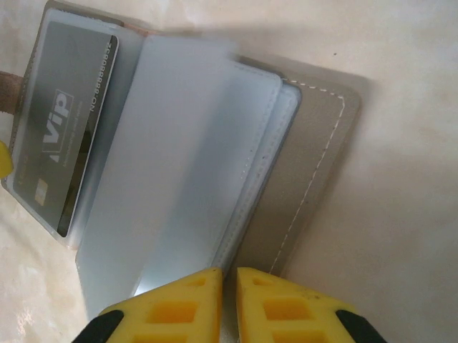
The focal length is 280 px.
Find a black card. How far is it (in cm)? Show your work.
Position in the image: (76, 58)
Edge pixels: (34, 210), (83, 28)
Size in pixels = √((83 − 34)² + (210 − 28)²) = 188 px
Actual size ≈ 8.6 cm
Depth = focal length × actual size ÷ size in pixels = 280 × 8.6 ÷ 188 = 12.8 cm
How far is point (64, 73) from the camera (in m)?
0.12
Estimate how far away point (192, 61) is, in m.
0.09
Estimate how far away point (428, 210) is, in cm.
7.3
